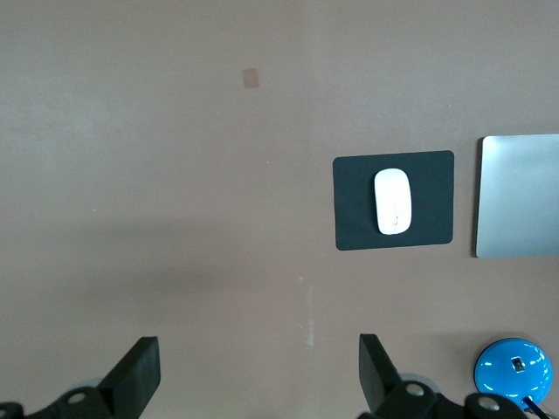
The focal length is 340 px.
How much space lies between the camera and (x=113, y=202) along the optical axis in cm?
57.2

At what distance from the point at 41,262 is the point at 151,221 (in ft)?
0.690

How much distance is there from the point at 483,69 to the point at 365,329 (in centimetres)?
48.6

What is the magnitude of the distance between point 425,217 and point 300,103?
0.290 meters

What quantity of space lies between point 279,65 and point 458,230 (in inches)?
16.43

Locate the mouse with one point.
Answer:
(392, 201)

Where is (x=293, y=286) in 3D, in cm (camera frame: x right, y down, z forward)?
(1.9, 13.0, 60.1)

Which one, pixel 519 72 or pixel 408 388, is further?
pixel 519 72

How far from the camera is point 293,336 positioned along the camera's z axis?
616mm

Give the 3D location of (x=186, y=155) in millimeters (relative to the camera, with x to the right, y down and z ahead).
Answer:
(-159, -96, 562)

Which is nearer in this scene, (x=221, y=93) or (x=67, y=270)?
(x=221, y=93)

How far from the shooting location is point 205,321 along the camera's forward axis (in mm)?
609

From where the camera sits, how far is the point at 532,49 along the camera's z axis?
54.4 centimetres

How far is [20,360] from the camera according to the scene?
615mm

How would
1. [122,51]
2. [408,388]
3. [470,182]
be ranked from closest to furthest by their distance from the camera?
[408,388] < [122,51] < [470,182]

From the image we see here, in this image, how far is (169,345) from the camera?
0.615 m

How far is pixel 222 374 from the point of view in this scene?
2.055 feet

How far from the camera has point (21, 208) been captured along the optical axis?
57.1 cm
